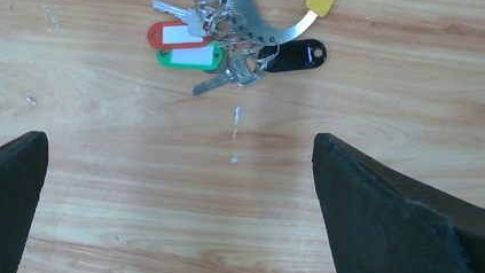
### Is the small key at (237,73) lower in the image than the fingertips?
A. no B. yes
A.

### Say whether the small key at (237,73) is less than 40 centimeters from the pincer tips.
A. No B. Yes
B.

